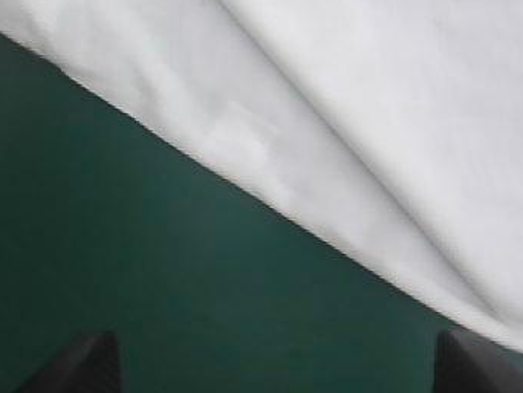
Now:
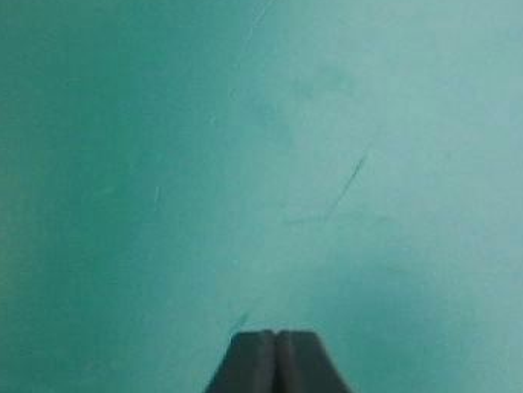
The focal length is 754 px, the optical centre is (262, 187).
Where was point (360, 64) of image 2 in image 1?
out of view
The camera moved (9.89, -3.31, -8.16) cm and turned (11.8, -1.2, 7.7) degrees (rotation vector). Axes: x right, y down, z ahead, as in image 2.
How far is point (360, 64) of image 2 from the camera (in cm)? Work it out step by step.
Same point in image 1: out of view, so can't triangulate
Depth ≈ 32.4 cm
